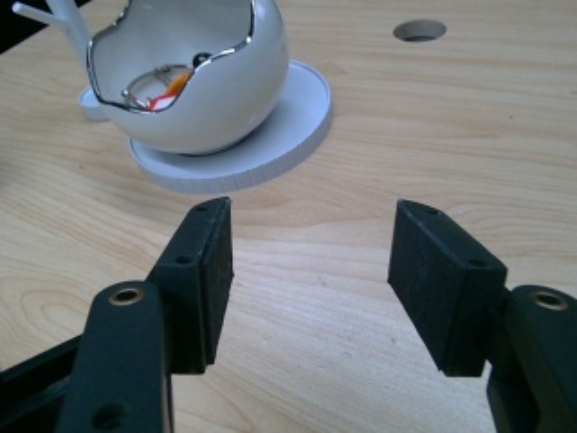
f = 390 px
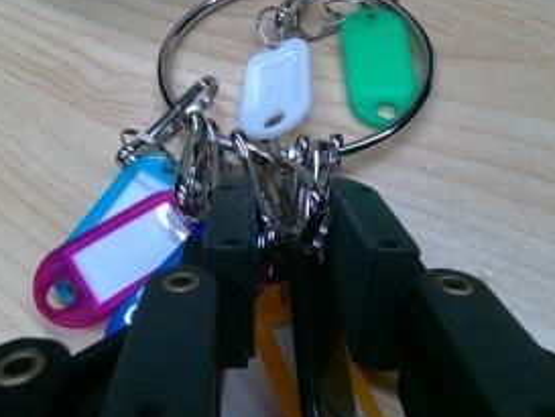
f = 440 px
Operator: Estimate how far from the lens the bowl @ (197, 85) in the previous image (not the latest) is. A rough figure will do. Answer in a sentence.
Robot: The bowl @ (197, 85) in the previous image (not the latest) appears at a camera distance of 22 centimetres.
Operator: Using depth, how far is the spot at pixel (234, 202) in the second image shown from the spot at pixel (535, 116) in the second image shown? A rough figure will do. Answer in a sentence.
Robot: As the crow flies, the spot at pixel (234, 202) in the second image shown to the spot at pixel (535, 116) in the second image shown is 10 centimetres.
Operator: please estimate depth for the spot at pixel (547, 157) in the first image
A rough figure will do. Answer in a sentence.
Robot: The range from the camera to the spot at pixel (547, 157) in the first image is 25 centimetres.
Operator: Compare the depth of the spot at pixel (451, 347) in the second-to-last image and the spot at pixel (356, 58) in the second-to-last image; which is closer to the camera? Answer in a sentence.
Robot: Looking at the spot at pixel (451, 347) in the second-to-last image and the spot at pixel (356, 58) in the second-to-last image, the camera sits closer to the spot at pixel (451, 347) in the second-to-last image.
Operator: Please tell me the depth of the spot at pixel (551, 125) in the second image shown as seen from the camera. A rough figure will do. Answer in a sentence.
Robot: Relative to the camera, the spot at pixel (551, 125) in the second image shown sits at a depth of 14 centimetres.
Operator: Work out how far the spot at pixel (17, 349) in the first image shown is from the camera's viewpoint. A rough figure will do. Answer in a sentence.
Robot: By my estimate, the spot at pixel (17, 349) in the first image shown is 22 centimetres from the camera.
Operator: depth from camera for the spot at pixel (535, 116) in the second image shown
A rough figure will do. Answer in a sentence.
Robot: The spot at pixel (535, 116) in the second image shown lies at roughly 14 centimetres from the camera.
